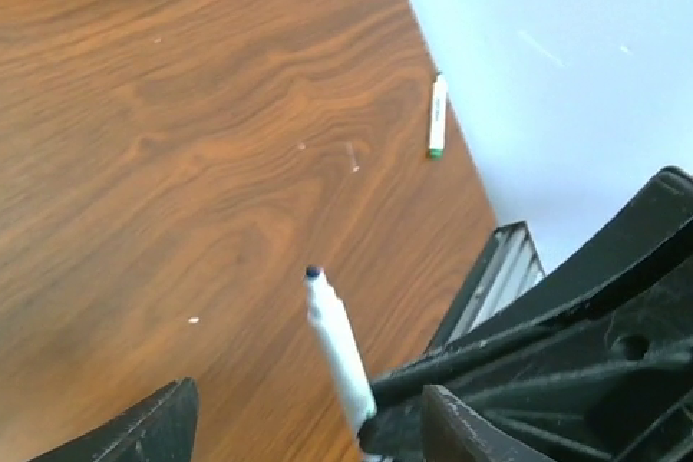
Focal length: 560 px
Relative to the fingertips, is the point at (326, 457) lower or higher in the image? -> Lower.
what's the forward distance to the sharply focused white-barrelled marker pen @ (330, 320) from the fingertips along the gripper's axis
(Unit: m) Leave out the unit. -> 0.009
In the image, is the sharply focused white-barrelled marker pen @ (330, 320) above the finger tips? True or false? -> True.
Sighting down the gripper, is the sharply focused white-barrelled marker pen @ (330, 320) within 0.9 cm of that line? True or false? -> False.
